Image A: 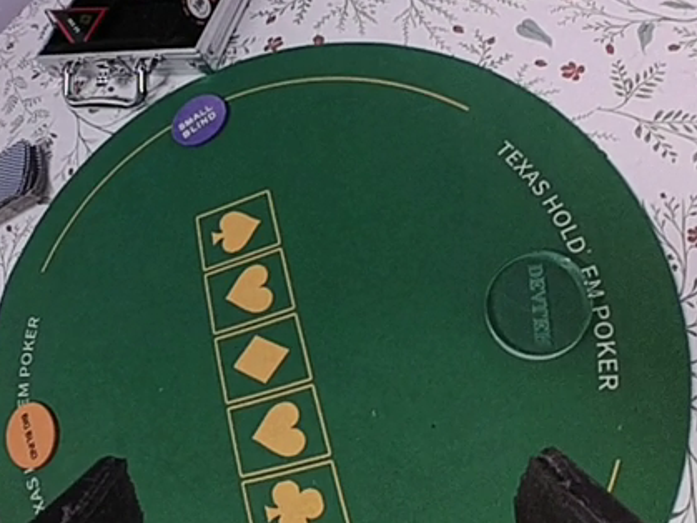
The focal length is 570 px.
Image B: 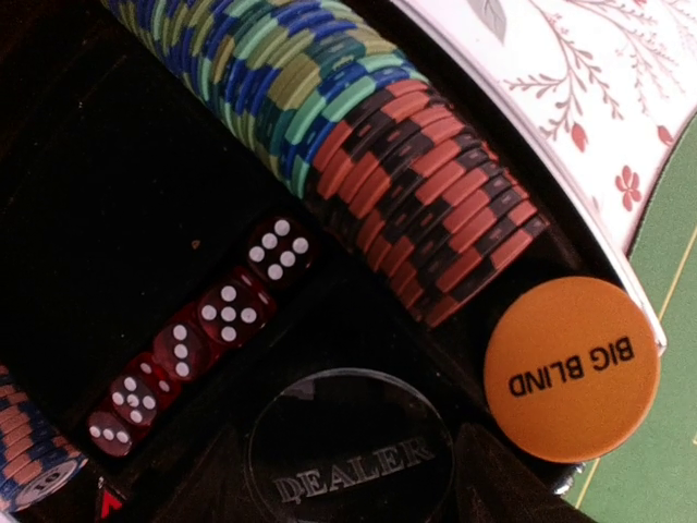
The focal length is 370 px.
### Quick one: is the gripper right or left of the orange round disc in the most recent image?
Left.

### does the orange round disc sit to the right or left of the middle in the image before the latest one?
Left.

